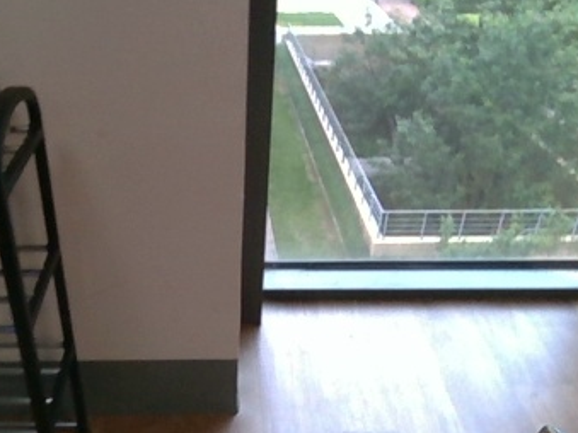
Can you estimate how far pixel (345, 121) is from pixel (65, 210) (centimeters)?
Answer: about 62.7 centimeters
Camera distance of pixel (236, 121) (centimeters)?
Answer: about 83.9 centimeters
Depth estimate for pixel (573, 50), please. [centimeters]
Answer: about 131.7 centimeters
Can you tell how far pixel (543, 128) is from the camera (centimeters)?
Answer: about 137.1 centimeters
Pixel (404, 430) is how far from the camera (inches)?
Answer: about 43.1 inches
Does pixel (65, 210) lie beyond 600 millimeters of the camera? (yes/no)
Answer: yes
